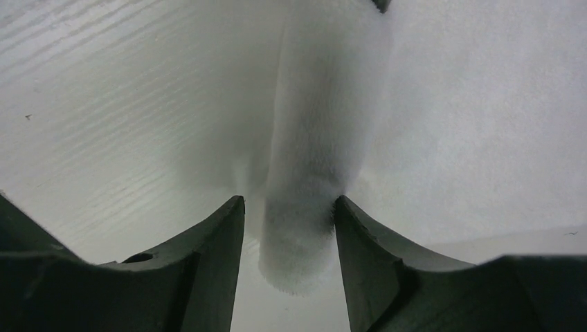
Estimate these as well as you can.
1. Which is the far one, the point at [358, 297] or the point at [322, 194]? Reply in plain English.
Farther: the point at [322, 194]
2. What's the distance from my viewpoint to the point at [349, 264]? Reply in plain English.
111 mm, roughly.
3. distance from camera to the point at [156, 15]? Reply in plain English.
That's 123 mm.
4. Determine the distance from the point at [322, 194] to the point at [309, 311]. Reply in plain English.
Roughly 109 mm in a straight line.
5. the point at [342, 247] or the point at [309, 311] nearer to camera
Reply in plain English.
The point at [342, 247] is nearer.
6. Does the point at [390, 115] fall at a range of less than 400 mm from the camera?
yes
